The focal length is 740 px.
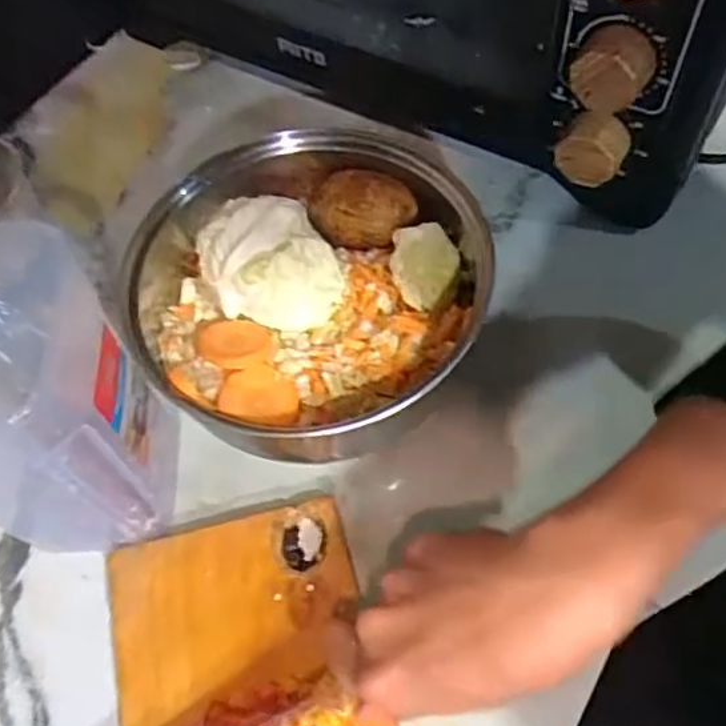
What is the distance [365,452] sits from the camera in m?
0.437

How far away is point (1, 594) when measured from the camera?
0.420 meters

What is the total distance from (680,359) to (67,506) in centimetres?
37.5

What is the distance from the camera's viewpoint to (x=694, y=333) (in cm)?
46.9

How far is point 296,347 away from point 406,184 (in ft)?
0.406

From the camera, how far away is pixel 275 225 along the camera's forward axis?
422 mm

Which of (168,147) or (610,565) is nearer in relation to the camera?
(610,565)

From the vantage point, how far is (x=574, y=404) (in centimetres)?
45.2

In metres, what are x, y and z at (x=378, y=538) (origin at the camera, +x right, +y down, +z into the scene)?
(0.009, 0.102, 0.433)

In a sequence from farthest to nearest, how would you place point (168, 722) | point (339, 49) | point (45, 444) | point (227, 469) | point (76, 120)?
point (76, 120)
point (339, 49)
point (227, 469)
point (45, 444)
point (168, 722)

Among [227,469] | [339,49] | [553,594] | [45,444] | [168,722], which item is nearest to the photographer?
[553,594]

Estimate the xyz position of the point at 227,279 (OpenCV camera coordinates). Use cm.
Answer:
(-7.8, -4.8, 42.3)

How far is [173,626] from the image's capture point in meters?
0.392

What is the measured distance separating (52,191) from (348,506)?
33.4 cm

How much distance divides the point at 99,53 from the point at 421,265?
371 millimetres

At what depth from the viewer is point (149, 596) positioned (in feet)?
1.315

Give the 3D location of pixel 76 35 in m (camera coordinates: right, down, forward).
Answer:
(-0.237, -0.271, 0.611)

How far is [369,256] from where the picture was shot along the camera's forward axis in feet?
1.472

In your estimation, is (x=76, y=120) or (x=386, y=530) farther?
(x=76, y=120)

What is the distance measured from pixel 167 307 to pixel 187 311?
1.6cm

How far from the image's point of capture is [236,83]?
60.5cm

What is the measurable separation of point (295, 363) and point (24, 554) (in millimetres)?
193

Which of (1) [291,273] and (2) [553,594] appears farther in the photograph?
(1) [291,273]
